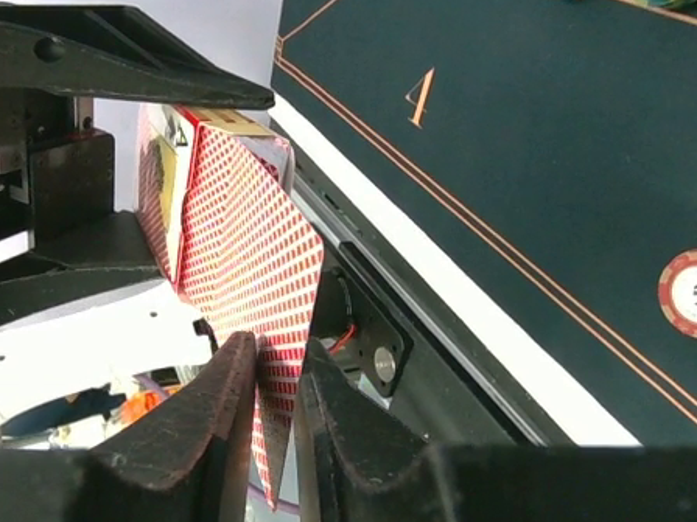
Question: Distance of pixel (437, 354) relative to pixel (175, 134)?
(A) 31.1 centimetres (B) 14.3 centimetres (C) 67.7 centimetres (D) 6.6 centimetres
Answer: (A) 31.1 centimetres

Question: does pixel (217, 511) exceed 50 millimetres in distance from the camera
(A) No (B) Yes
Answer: (B) Yes

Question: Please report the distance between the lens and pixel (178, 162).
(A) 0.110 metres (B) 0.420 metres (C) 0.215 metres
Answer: (C) 0.215 metres

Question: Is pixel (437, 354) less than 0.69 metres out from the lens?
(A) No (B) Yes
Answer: (B) Yes

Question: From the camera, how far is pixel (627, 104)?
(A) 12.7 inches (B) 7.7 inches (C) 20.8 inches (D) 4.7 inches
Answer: (A) 12.7 inches

